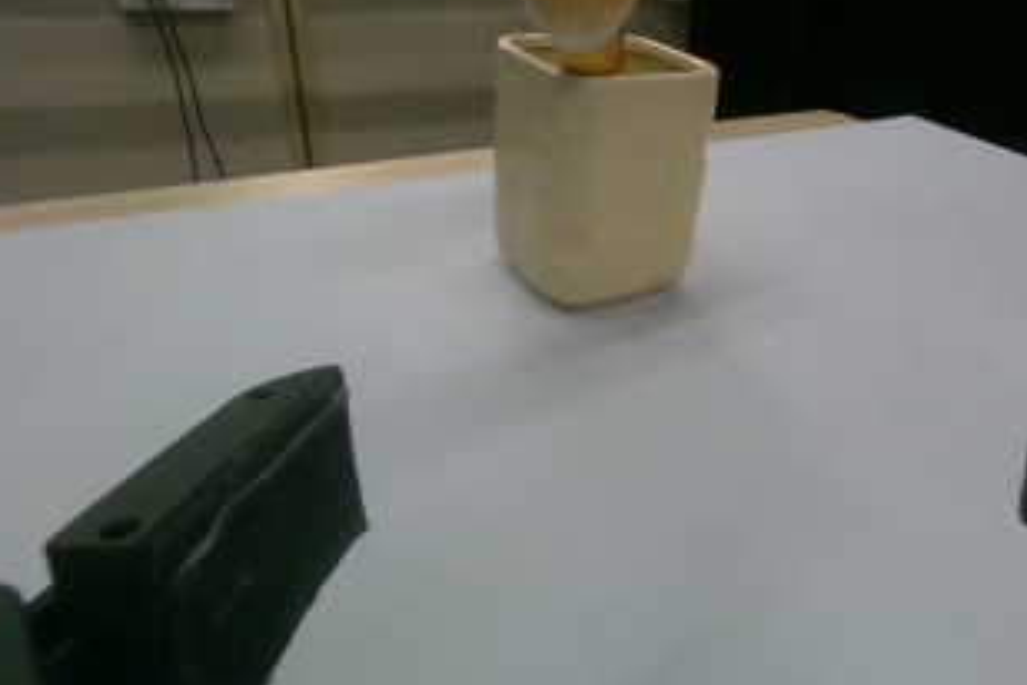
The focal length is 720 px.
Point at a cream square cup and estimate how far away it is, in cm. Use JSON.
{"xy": [599, 137], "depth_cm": 29.1}
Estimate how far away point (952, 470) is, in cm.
27.2
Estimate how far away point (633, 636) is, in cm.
19.9
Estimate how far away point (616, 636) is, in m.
0.20
